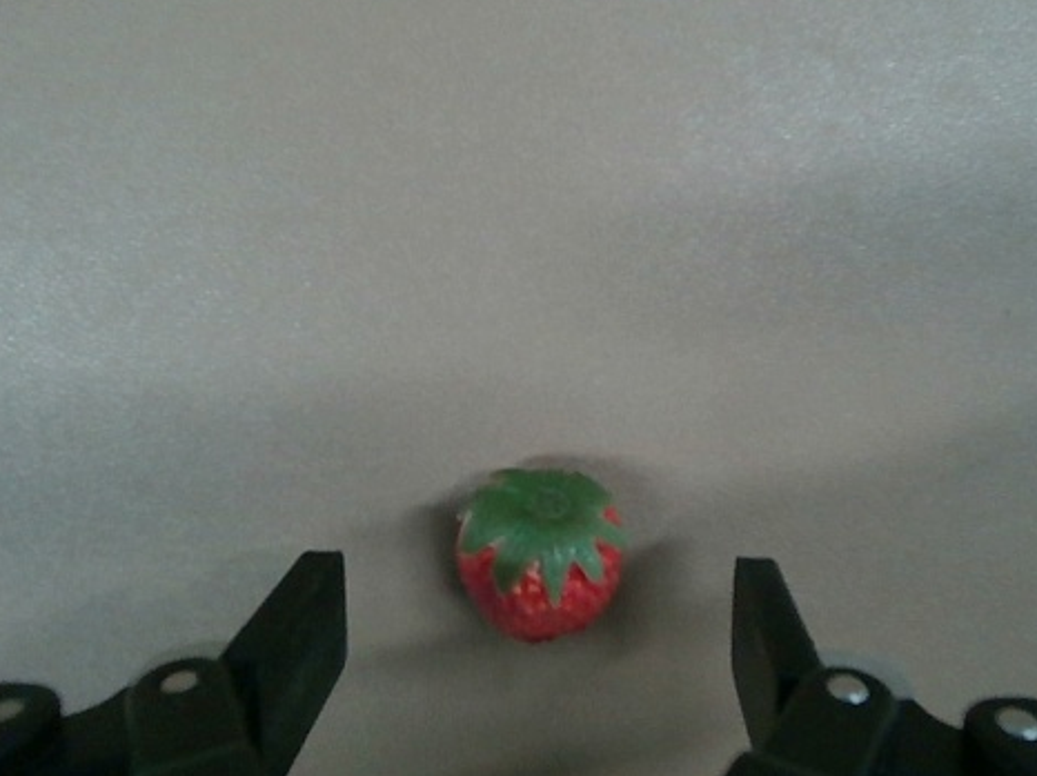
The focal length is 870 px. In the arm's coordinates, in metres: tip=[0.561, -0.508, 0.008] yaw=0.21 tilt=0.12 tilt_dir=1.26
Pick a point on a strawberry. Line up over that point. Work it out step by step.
Strawberry: at (544, 536)
Where the gripper would land: (538, 622)
Error right in the image ≈ 0.002 m
Error up in the image ≈ 0.019 m
Image right, in the arm's axes = (cos(yaw), sin(yaw)) = (cos(0.21), sin(0.21)) = (0.978, 0.208)
Image up, in the arm's axes = (-sin(yaw), cos(yaw)) = (-0.208, 0.978)
Move = error right · image right + error up · image up = 0.002 · (0.978, 0.208) + 0.019 · (-0.208, 0.978) = (-0.002, 0.019) m
Target = tip + move = (0.561, -0.508) + (-0.002, 0.019) = (0.559, -0.489) m
Length of the move = √((-0.002)² + 0.019²) = 0.019 m
Lined up to begin with (within 0.02 m)? 0.019 < 0.02, so yes
